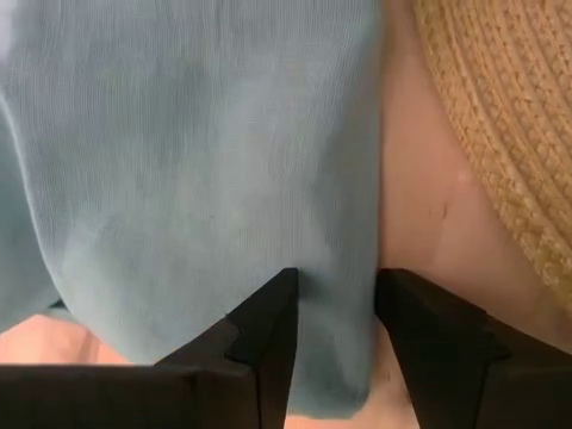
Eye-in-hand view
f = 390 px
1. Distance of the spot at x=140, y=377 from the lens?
0.035 m.
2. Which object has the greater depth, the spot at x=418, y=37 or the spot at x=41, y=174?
The spot at x=41, y=174.
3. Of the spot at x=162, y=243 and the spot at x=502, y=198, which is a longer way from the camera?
The spot at x=162, y=243.
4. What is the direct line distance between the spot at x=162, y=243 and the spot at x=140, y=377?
0.096 m.
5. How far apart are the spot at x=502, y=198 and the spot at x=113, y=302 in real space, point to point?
0.121 m.
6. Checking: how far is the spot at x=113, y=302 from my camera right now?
0.131 m.
